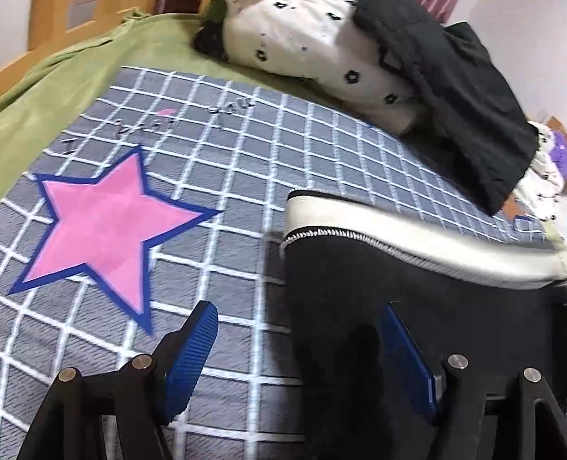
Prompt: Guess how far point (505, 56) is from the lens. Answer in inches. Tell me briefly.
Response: Point (505, 56) lies at roughly 50.5 in from the camera.

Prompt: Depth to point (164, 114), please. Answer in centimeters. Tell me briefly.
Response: In this image, the depth of point (164, 114) is roughly 31.1 cm.

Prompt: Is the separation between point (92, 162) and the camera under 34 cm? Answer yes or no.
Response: yes

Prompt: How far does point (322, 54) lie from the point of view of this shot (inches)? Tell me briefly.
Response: Relative to the camera, point (322, 54) sits at a depth of 15.9 in.

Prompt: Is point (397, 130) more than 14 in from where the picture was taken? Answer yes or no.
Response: yes

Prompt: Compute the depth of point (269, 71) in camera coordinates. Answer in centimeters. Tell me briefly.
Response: Point (269, 71) has a depth from the camera of 47.0 cm.

